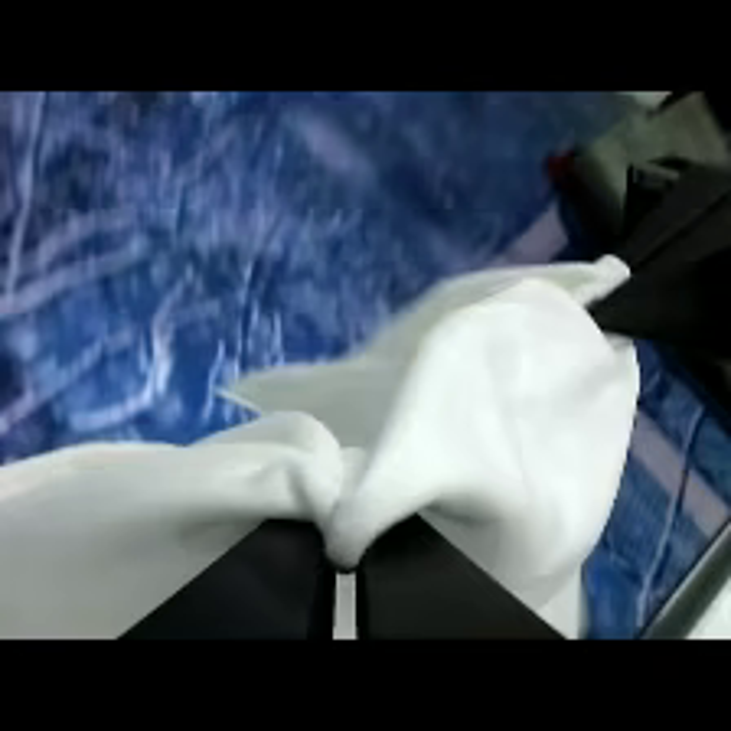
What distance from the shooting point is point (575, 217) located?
0.875 metres

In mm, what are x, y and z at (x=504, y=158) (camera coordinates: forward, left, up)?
(885, -185, 248)

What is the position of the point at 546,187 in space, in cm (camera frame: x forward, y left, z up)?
(89.2, -23.4, 21.7)

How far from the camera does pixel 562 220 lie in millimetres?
875

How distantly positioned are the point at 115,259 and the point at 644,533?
0.544 metres

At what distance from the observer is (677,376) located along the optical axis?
85.4 centimetres

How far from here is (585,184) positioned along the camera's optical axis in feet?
2.776

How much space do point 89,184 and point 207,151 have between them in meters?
0.120

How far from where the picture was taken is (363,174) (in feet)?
2.621

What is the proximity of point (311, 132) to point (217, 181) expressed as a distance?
13.4 cm

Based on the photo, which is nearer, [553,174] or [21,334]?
[21,334]

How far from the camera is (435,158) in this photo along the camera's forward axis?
0.849 metres

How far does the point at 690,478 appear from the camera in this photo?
2.616 ft

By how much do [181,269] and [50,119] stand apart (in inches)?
7.09

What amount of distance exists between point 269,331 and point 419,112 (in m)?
0.360

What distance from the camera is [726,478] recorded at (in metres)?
0.818

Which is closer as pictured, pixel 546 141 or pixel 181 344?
pixel 181 344

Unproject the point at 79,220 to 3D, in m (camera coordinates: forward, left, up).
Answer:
(0.651, 0.216, 0.131)

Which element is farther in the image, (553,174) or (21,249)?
(553,174)

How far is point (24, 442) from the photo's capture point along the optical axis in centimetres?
55.0

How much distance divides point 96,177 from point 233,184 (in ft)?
0.403
